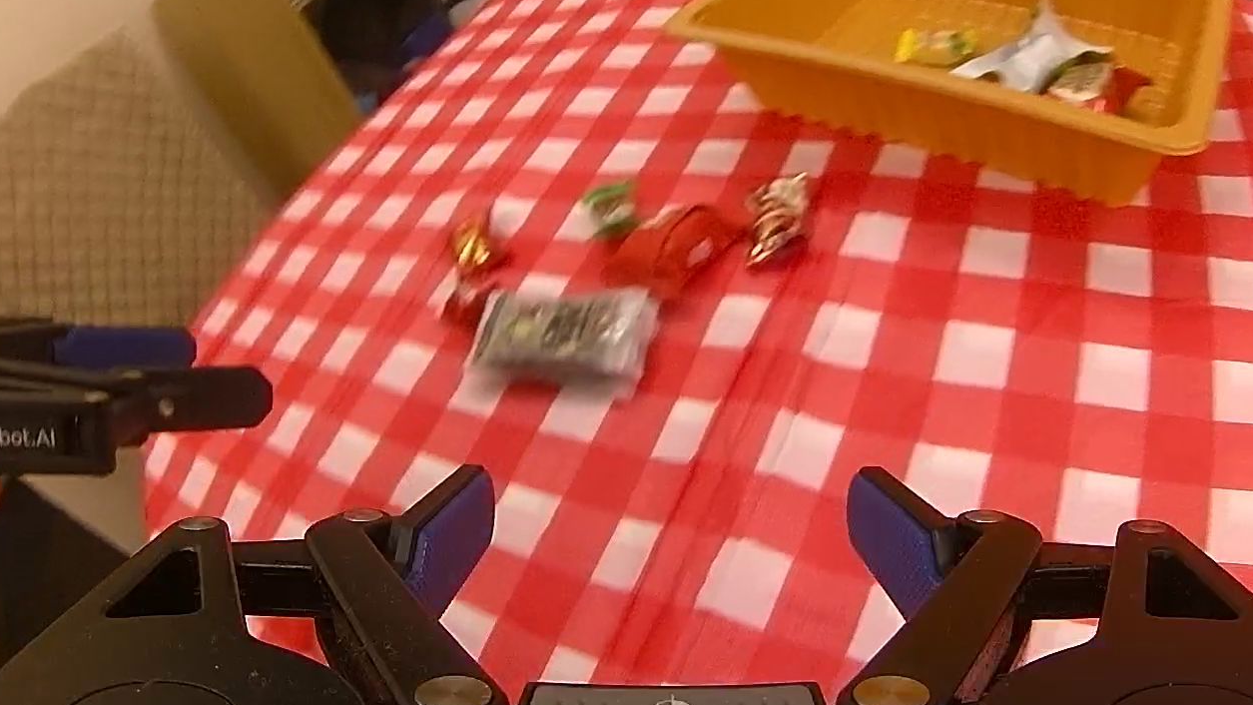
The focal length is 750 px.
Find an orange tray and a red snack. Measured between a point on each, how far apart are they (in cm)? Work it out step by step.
Orange tray: pixel (809, 22), depth ≈ 43.9 cm
Red snack: pixel (659, 256), depth ≈ 33.0 cm
Gap in the image plane ≈ 17.9 cm
Depth gap = 43.9 - 33.0 = 10.9 cm
Distance = sqrt(gap in the image plane^2 + depth gap^2) = sqrt(17.9^2 + 10.9^2) = 21.0 cm
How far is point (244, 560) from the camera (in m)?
0.08
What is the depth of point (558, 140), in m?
0.47
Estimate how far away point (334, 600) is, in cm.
7.2
